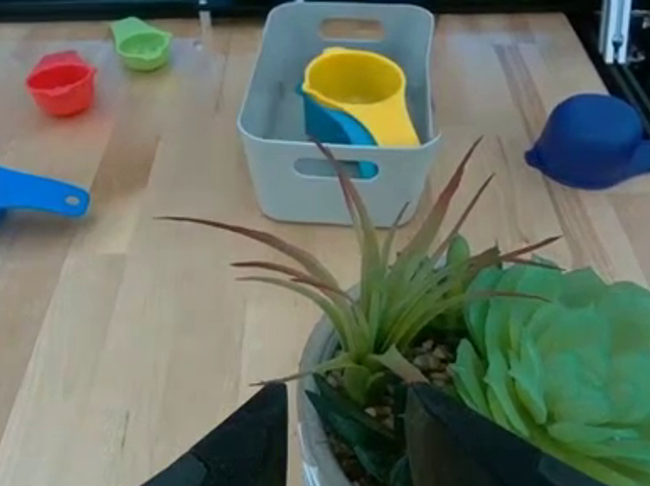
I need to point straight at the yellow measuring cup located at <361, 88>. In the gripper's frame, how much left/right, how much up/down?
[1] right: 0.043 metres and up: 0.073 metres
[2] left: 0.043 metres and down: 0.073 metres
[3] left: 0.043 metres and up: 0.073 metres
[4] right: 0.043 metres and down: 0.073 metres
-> [1] right: 0.043 metres and up: 0.073 metres
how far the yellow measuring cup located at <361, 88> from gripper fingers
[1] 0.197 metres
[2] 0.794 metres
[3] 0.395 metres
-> [3] 0.395 metres
